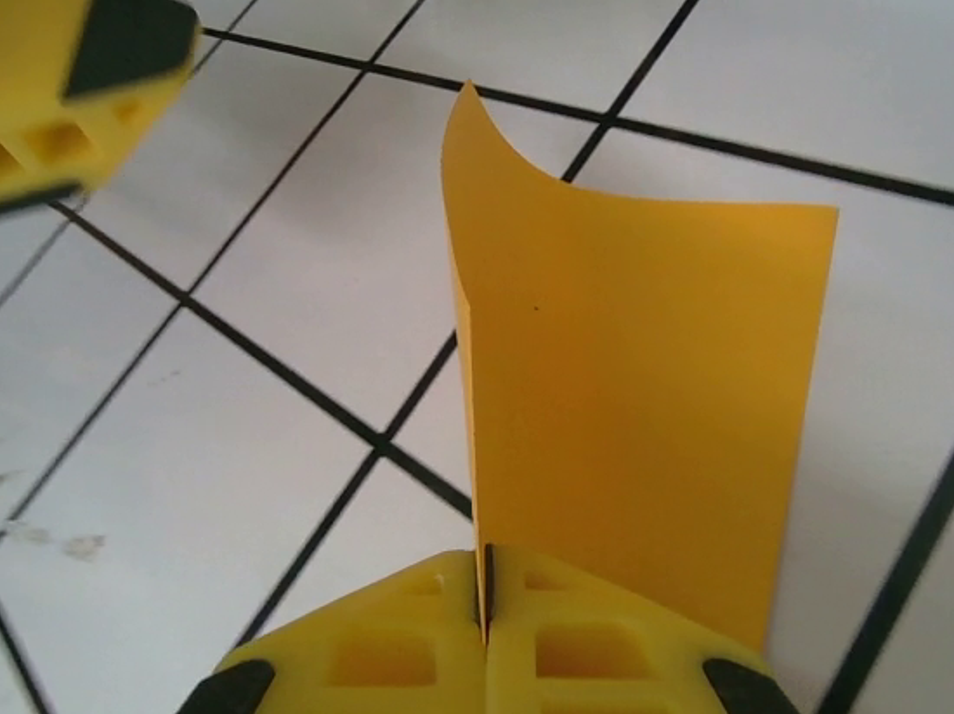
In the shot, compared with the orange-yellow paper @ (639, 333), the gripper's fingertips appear lower.
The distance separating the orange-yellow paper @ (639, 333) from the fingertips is 7 centimeters.
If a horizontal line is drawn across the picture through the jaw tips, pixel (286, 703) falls below it.
